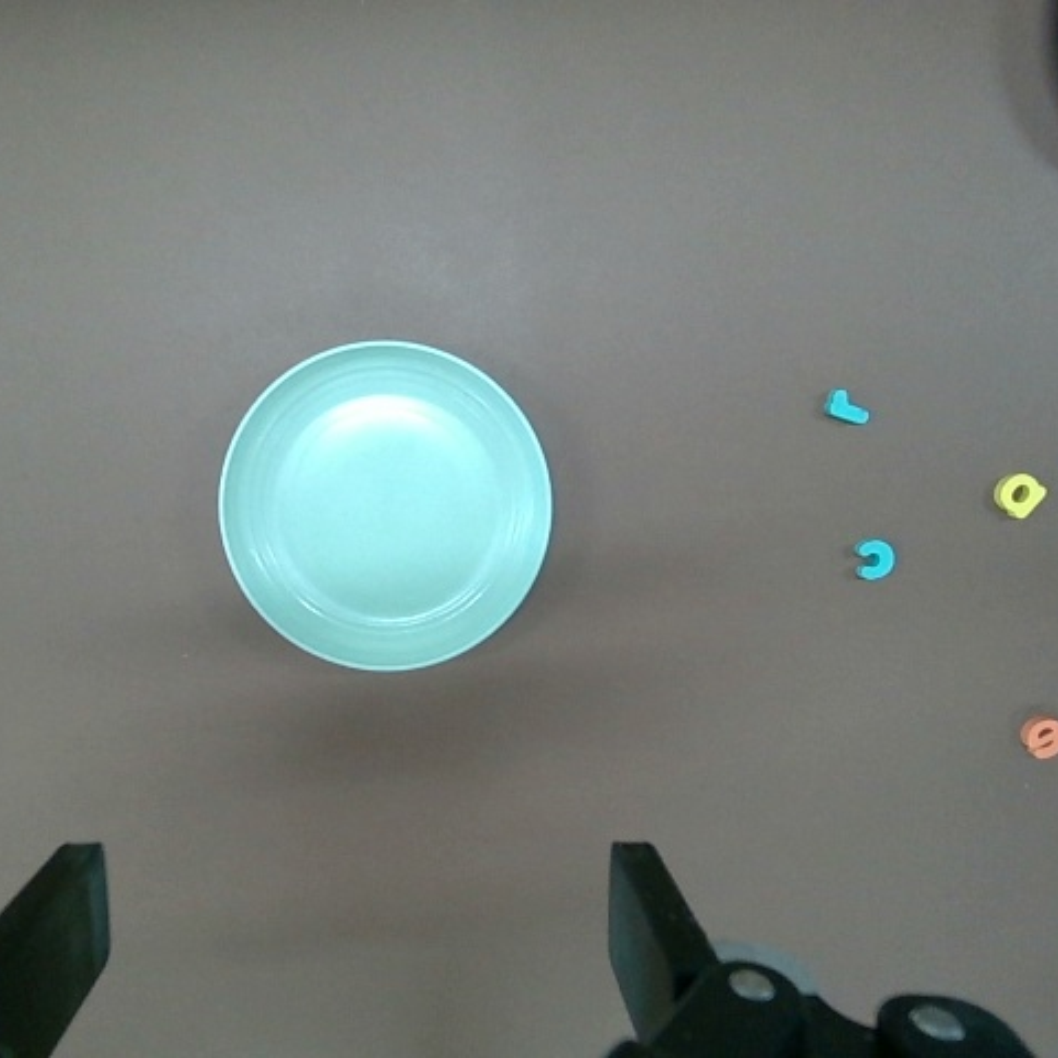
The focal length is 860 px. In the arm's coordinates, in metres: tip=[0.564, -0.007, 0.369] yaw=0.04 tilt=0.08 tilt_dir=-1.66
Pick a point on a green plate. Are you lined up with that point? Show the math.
Green plate: pixel (386, 474)
Going straight down, the gripper lands at: (404, 538)
Gap right in the image ≈ -0.010 m
Gap up in the image ≈ 0.039 m
Image right, in the arm's axes = (cos(yaw), sin(yaw)) = (cos(0.04), sin(0.04)) = (0.999, 0.040)
Image up, in the arm's axes = (-sin(yaw), cos(yaw)) = (-0.040, 0.999)
Move = gap right × image right + gap up × image up = -0.010 × (0.999, 0.040) + 0.039 × (-0.040, 0.999) = (-0.012, 0.039) m
Goal = tip + move = (0.564, -0.007) + (-0.012, 0.039) = (0.552, 0.032) m
Length of the move = √((-0.012)² + 0.039²) = 0.041 m
Lined up (within 0.02 m)? 0.041 ≥ 0.02, so no
